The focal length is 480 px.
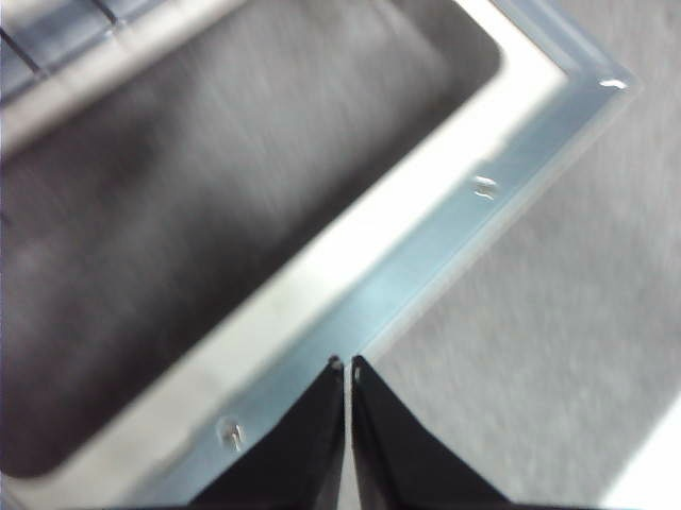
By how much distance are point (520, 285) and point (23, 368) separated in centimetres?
20.5

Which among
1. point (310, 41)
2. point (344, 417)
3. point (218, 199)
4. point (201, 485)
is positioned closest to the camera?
point (344, 417)

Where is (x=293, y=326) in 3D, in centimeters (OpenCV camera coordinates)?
(-1.9, 2.4, 16.1)

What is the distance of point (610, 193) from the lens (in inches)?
9.58

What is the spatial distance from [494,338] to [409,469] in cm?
15.4

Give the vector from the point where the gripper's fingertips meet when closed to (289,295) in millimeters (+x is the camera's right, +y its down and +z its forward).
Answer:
(-21, -16, 40)

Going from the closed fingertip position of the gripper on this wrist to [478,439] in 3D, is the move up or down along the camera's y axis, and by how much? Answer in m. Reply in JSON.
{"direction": "down", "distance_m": 0.049}

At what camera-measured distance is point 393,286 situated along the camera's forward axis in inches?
6.71

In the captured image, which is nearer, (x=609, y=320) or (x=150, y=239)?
(x=150, y=239)

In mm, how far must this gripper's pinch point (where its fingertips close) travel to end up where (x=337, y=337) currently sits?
40

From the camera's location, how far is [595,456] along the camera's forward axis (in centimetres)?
21.6

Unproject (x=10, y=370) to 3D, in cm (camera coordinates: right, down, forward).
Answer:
(-12.2, 4.1, 17.4)

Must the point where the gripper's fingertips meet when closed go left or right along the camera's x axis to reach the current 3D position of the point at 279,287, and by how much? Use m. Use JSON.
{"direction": "left", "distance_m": 0.024}

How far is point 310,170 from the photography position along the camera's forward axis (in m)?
0.21

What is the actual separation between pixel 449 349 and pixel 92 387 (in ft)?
0.47

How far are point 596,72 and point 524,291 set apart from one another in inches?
3.85

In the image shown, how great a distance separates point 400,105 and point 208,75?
87mm

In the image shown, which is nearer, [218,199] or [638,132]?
[218,199]

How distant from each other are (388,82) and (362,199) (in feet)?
0.26

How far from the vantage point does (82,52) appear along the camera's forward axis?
19.5cm

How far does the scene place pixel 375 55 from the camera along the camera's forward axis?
0.23 meters

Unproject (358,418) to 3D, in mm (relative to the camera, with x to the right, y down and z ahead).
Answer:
(2, 33, 97)

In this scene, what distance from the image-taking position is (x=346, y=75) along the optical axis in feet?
0.73

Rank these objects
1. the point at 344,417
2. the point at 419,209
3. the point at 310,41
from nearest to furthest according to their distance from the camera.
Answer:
the point at 344,417 → the point at 419,209 → the point at 310,41

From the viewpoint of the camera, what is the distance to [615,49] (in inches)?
10.27

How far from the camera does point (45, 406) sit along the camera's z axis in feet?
0.57

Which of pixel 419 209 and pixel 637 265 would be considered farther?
pixel 637 265
